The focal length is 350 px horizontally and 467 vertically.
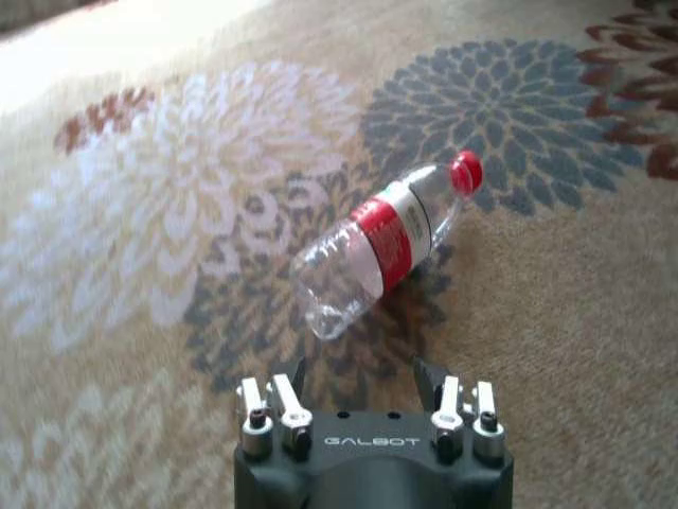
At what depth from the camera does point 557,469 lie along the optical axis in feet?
0.69

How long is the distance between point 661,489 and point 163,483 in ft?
1.05

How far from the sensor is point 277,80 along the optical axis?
26.05 inches

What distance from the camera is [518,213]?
33.9 centimetres

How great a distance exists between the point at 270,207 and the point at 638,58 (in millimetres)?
506

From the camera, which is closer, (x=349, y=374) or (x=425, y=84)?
(x=349, y=374)

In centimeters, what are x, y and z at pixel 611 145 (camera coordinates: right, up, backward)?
(29.0, 9.0, -36.9)

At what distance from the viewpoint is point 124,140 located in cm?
63.6

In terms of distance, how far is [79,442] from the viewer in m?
0.29

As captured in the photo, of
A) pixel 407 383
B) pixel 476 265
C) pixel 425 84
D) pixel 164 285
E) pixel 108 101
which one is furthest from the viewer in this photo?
pixel 108 101

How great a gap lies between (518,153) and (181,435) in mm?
403

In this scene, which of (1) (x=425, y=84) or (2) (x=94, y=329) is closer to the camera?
(2) (x=94, y=329)

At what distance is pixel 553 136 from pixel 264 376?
1.235 feet

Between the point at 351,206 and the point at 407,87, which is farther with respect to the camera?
the point at 407,87

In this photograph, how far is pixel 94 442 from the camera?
28.3cm

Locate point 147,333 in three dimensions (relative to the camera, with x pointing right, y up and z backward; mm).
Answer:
(-196, -57, -344)

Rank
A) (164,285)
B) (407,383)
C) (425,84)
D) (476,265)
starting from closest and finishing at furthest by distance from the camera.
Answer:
(407,383)
(476,265)
(164,285)
(425,84)

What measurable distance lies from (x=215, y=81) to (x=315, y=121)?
0.32 m

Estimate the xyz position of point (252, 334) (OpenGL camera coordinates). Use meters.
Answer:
(-0.083, -0.053, -0.317)

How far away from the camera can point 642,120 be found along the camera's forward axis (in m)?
0.38

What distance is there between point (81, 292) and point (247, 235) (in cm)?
20.2

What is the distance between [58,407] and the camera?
1.021 ft

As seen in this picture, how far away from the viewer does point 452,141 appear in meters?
0.43
